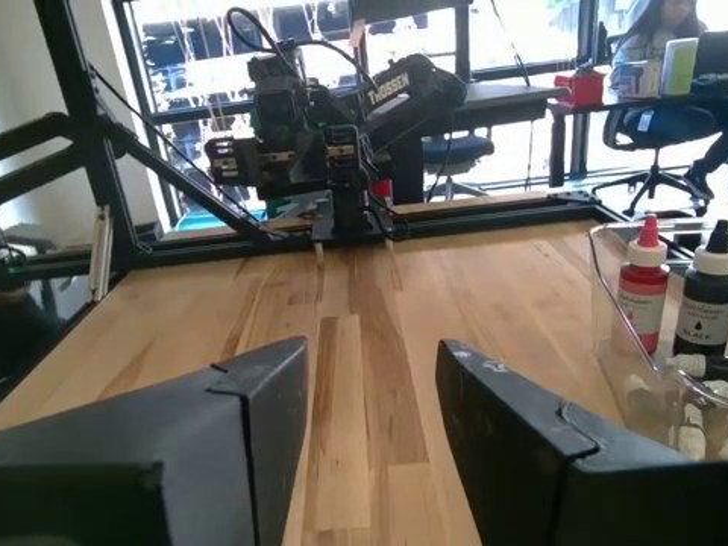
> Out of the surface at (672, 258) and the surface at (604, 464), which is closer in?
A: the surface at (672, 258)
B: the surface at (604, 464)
B: the surface at (604, 464)
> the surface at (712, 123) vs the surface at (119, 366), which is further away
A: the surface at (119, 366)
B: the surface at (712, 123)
B: the surface at (712, 123)
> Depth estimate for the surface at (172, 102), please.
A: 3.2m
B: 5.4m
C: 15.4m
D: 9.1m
A: 3.2m
